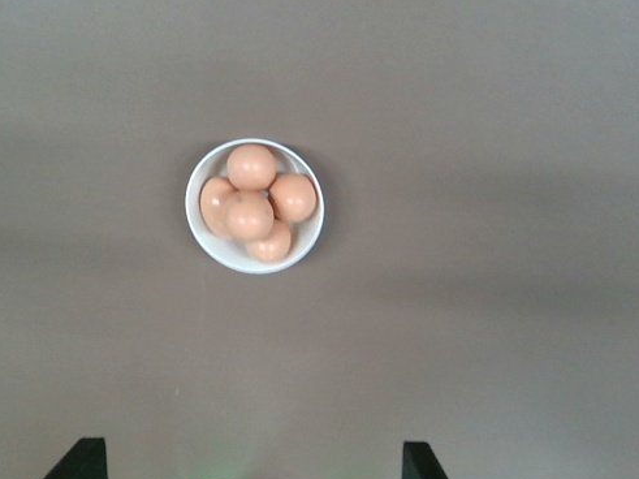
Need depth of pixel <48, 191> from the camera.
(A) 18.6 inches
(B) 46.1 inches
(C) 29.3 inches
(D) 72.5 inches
(A)
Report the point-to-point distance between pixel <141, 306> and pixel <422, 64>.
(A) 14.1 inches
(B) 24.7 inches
(A)
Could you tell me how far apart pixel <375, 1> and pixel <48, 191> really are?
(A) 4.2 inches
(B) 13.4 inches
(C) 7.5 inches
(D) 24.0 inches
(B)
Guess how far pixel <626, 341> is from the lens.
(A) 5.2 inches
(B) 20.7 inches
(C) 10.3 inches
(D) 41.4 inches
(B)
